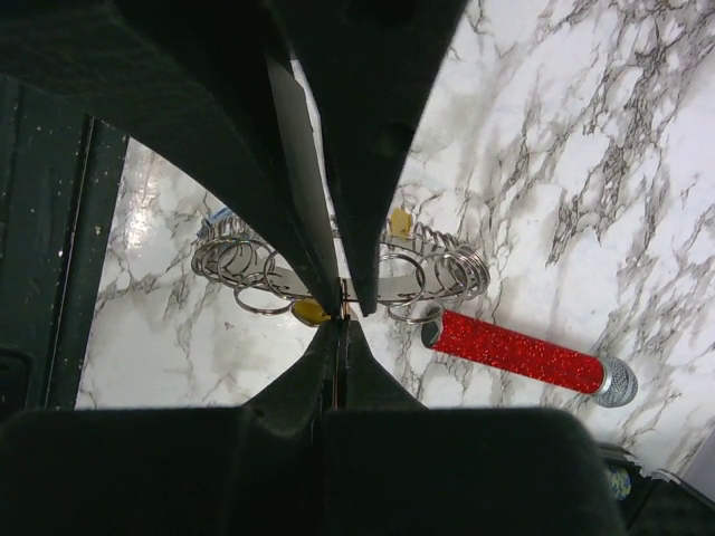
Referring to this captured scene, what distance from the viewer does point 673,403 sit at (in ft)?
1.684

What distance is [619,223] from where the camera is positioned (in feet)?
1.372

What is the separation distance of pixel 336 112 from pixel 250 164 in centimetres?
2.0

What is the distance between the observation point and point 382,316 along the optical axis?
0.409 meters

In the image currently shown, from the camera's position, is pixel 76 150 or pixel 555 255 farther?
pixel 555 255

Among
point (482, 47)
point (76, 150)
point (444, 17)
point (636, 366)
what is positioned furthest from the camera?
point (636, 366)

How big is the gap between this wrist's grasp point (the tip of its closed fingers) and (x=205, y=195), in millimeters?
242

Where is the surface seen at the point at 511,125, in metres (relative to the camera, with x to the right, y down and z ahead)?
(0.127, -0.122, 0.369)

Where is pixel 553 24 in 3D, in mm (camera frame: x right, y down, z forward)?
(154, -197, 347)

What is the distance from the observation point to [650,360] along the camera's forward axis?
48.4cm

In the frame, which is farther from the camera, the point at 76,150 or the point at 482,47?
the point at 482,47

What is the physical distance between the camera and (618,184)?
404mm

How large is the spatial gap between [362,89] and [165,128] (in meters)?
0.030

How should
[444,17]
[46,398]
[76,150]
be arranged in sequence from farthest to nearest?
1. [46,398]
2. [76,150]
3. [444,17]

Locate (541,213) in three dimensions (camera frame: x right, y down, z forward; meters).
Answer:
(0.166, -0.052, 0.401)

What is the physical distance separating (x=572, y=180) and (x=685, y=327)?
23.4 cm

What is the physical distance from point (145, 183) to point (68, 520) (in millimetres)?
349

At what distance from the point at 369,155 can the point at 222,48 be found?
3.1 cm

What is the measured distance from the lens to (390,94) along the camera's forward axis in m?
0.063

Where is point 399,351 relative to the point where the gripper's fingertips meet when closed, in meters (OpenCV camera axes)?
(0.044, 0.058, 0.275)

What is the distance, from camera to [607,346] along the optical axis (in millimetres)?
467

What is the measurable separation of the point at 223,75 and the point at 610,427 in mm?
585

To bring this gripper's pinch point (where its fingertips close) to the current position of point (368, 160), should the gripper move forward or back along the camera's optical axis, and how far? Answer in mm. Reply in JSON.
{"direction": "back", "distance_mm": 68}

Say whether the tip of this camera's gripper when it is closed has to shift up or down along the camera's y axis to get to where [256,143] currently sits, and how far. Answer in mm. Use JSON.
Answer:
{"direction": "up", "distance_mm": 41}

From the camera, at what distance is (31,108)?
30.8cm

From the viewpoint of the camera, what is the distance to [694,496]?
464mm

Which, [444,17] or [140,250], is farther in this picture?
[140,250]
